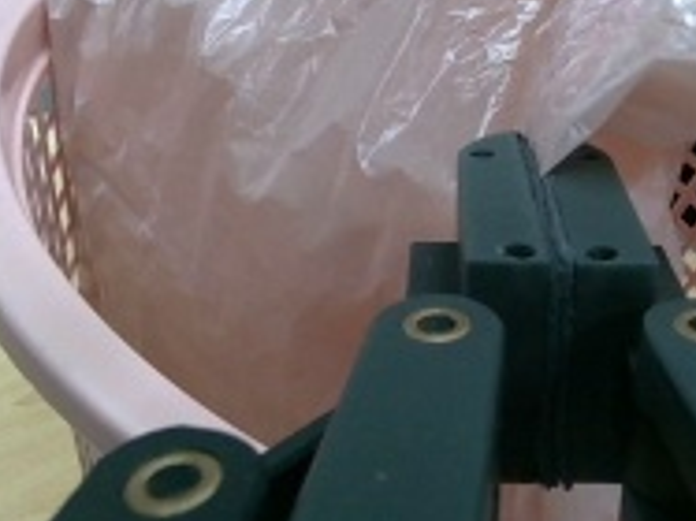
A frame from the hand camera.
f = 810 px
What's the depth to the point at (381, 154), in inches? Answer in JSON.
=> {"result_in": 6.1}
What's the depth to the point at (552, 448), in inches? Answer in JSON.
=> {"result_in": 3.5}
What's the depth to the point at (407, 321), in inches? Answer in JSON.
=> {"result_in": 3.0}
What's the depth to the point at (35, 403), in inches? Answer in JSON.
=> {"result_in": 16.5}
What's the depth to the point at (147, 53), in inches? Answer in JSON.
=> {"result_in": 7.1}
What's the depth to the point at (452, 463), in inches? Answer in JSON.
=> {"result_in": 2.3}
